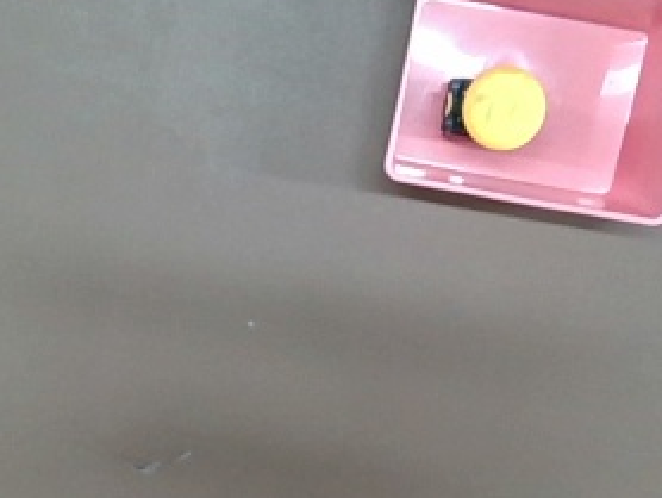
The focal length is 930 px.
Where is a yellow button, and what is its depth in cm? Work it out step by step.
Position in the image: (503, 98)
Opposite edges: (463, 108), (546, 108)
Apparent span = 546 - 463 = 83 px
Physical span ~ 3.9 cm
Depth = focal length * physical span / apparent span = 930 * 3.9 / 83 = 43.7 cm
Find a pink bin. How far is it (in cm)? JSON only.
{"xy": [620, 51], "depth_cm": 50.2}
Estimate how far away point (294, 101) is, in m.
0.51
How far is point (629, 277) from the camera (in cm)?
53.1
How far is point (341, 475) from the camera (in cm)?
56.5
